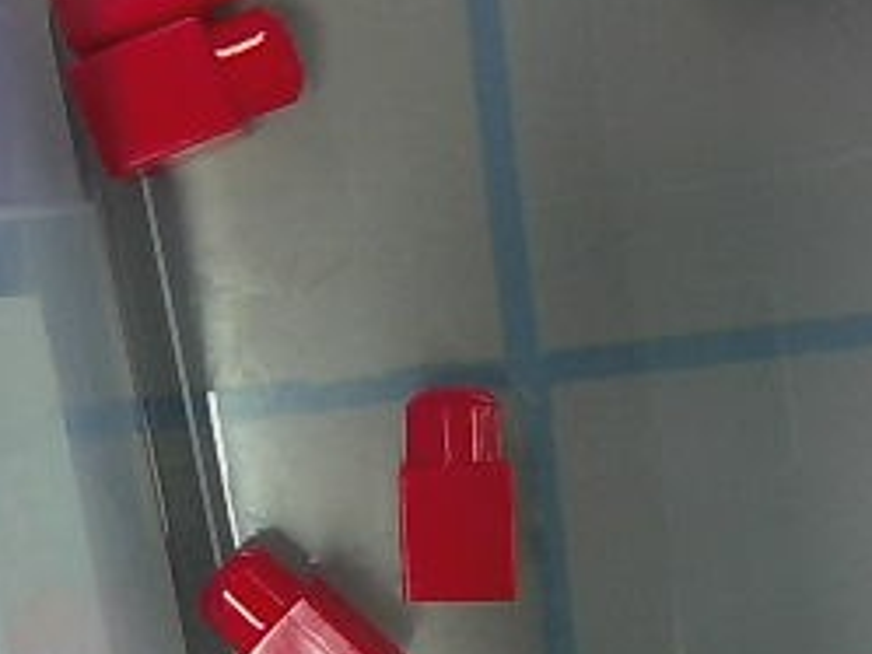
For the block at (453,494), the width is 3.1 cm.
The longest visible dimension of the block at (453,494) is 5.8 cm.
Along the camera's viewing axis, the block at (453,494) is 43.4 cm out.
